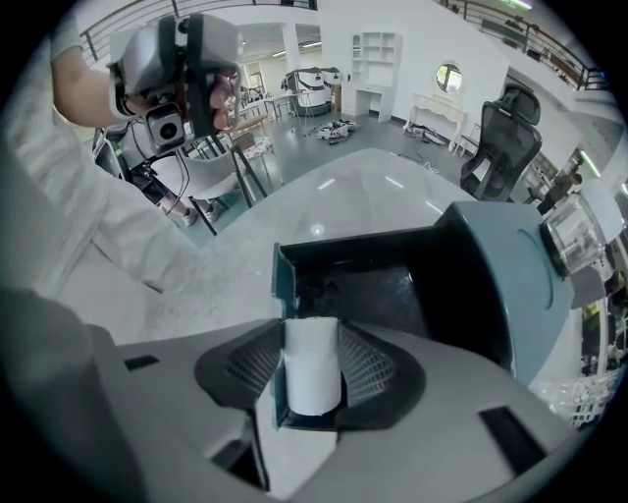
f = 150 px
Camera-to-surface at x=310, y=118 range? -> 109.0 in
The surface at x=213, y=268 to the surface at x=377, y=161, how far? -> 15.9 in
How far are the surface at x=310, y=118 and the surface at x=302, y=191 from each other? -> 150.2 in
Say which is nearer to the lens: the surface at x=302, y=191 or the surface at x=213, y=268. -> The surface at x=213, y=268
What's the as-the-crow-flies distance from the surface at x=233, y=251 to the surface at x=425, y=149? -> 121.4 in
